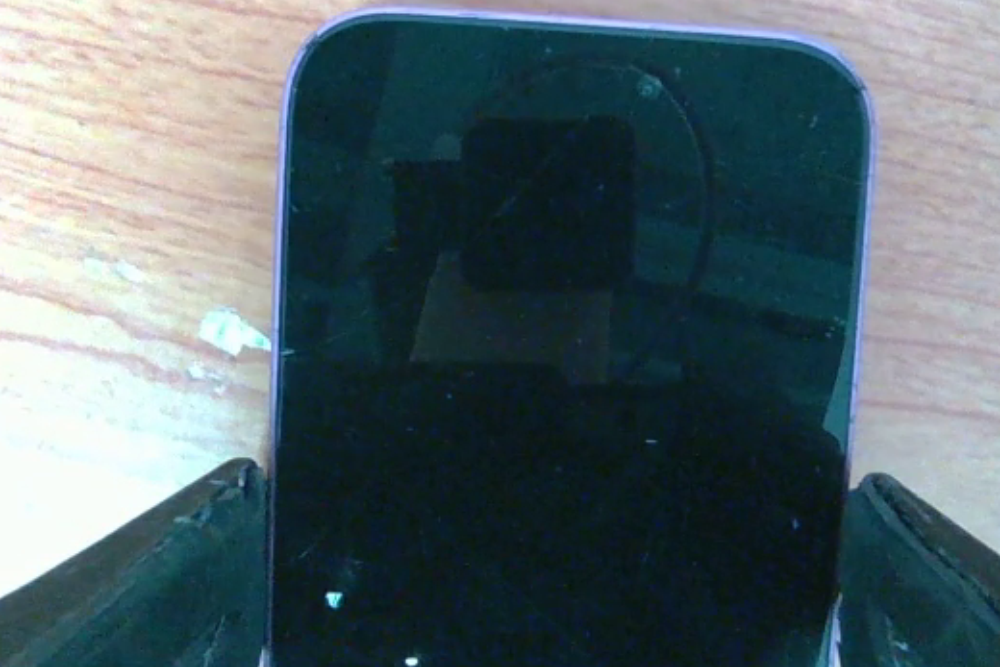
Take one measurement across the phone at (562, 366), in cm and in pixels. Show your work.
Actual size ≈ 7.0 cm
Opposite edges: (275, 355), (855, 379)
Size in pixels = √((855 - 275)² + (379 - 355)²) = 580 px
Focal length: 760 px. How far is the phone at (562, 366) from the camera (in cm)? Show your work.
Depth = focal length · actual size / size in pixels = 760 · 7.0 / 580 = 9.2 cm
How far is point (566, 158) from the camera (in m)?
0.09
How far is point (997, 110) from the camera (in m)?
0.10
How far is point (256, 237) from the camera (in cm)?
9.7
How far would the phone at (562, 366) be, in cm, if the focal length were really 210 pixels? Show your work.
Depth = focal length · actual size / size in pixels = 210 · 7.0 / 580 = 2.5 cm
